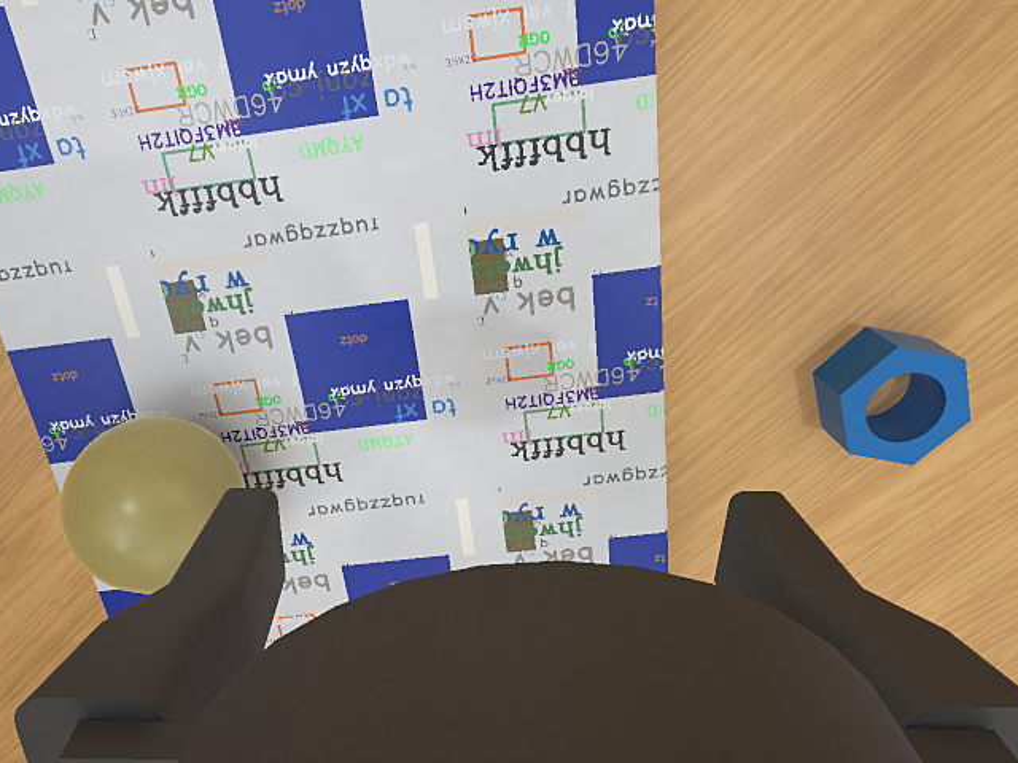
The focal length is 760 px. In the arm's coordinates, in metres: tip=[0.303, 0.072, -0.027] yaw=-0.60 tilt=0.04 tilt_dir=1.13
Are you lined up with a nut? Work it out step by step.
Nut: pixel (912, 415)
Going straight down, the gripper lands at: (484, 386)
Offset right in the picture ≈ 0.121 m
Offset up in the picture ≈ -0.014 m
Picture right, in the arm's axes = (cos(yaw), sin(yaw)) = (cos(-0.60), sin(-0.60)) = (0.825, -0.565)
Picture up, in the arm's axes = (-sin(yaw), cos(yaw)) = (0.565, 0.825)
Move = offset right * picture right + offset up * picture up = 0.121 * (0.825, -0.565) + (-0.014) * (0.565, 0.825) = (0.092, -0.080) m
Goal = tip + move = (0.303, 0.072) + (0.092, -0.080) = (0.395, -0.008) m
Length of the move = sqrt(0.092^2 + (-0.080)^2) = 0.122 m
Lined up (within 0.02 m)? 0.122 >= 0.02, so no
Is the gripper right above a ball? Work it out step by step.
Ball: pixel (143, 499)
Going straight down, the gripper lands at: (484, 386)
Offset right in the picture ≈ -0.076 m
Offset up in the picture ≈ -0.011 m
Picture right, in the arm's axes = (cos(yaw), sin(yaw)) = (cos(-0.60), sin(-0.60)) = (0.825, -0.565)
Picture up, in the arm's axes = (-sin(yaw), cos(yaw)) = (0.565, 0.825)
Move = offset right * picture right + offset up * picture up = -0.076 * (0.825, -0.565) + (-0.011) * (0.565, 0.825) = (-0.069, 0.034) m
Goal = tip + move = (0.303, 0.072) + (-0.069, 0.034) = (0.234, 0.106) m
Length of the move = sqrt((-0.069)^2 + 0.034^2) = 0.077 m
Lined up (within 0.02 m)? 0.077 >= 0.02, so no
